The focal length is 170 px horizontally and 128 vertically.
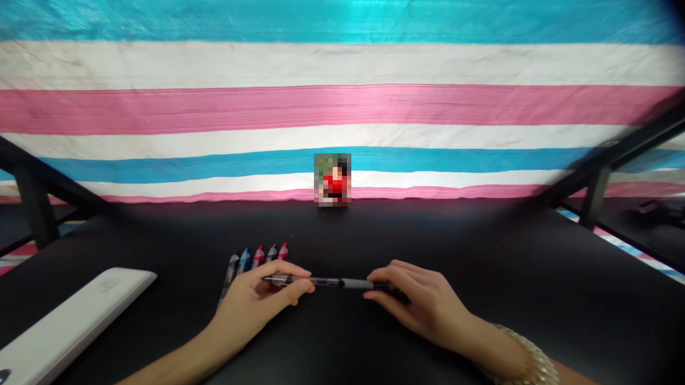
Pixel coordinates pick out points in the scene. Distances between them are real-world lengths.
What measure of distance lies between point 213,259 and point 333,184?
14.87 inches

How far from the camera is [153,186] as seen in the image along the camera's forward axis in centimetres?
33.8

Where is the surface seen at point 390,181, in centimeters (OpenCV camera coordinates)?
(11.4, -3.6, 41.4)

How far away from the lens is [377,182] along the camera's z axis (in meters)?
0.416

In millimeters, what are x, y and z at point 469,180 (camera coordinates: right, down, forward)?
(308, -38, 427)

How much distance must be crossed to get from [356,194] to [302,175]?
151mm

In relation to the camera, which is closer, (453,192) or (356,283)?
(356,283)

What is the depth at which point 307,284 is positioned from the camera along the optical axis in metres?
0.194

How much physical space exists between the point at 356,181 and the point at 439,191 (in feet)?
0.719

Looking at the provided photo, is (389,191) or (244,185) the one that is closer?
(244,185)

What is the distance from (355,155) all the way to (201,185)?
13.65 inches

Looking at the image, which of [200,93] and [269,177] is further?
[269,177]

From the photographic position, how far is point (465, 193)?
1.527 feet

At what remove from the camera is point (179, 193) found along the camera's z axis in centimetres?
36.4

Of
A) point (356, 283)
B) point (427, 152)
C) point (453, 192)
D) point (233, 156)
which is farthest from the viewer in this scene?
point (453, 192)

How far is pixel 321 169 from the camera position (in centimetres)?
34.5

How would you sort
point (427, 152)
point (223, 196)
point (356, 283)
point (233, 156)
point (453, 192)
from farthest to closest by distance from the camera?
point (453, 192) > point (223, 196) > point (427, 152) > point (233, 156) > point (356, 283)

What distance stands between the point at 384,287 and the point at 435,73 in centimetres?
39.1

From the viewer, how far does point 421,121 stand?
0.302 meters

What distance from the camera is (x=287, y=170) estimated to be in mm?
368

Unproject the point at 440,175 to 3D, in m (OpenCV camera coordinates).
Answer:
(0.228, -0.055, 0.407)

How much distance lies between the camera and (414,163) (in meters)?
0.378

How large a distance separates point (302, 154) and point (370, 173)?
0.165 m
